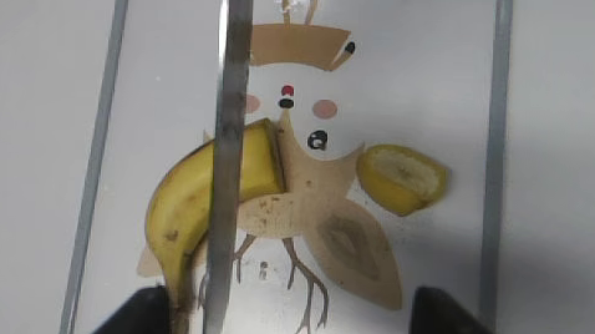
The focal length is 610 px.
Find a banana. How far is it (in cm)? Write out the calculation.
Location: (405, 182)
Edges: (360, 159), (439, 199)
Apparent size = √((439 - 360)² + (199 - 159)²) = 89 px
Physical size ≈ 4.2 cm
Depth = focal length × physical size / apparent size = 610 × 4.2 / 89 = 28.8 cm
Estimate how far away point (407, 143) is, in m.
0.318
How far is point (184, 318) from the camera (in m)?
0.322
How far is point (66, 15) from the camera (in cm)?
36.8
